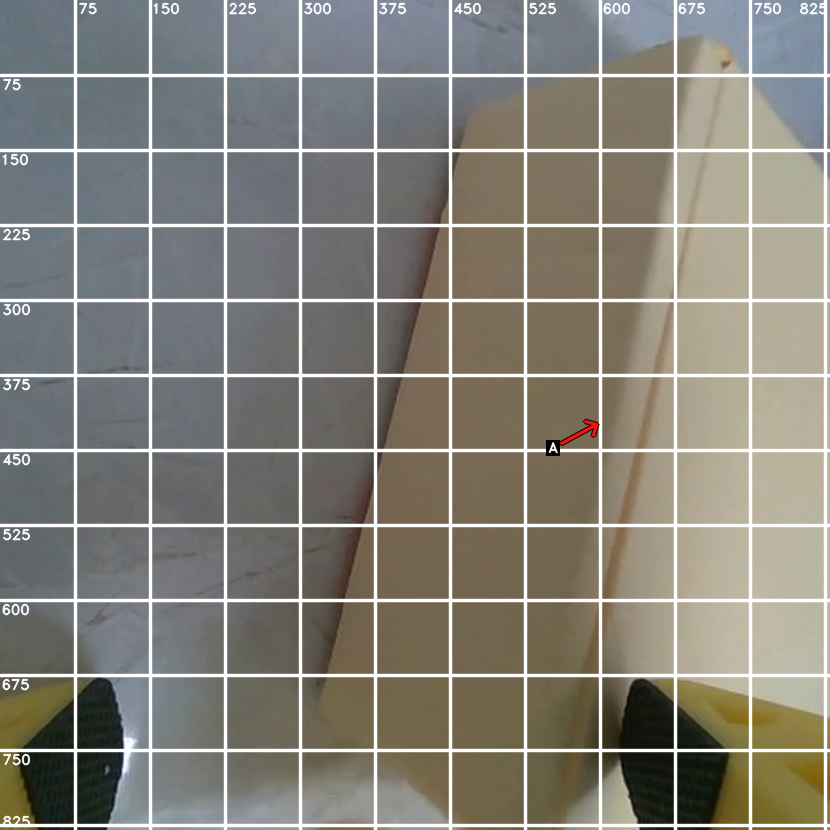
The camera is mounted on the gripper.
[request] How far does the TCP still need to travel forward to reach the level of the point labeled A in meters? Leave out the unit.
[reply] 0.014
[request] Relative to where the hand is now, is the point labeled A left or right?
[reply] right
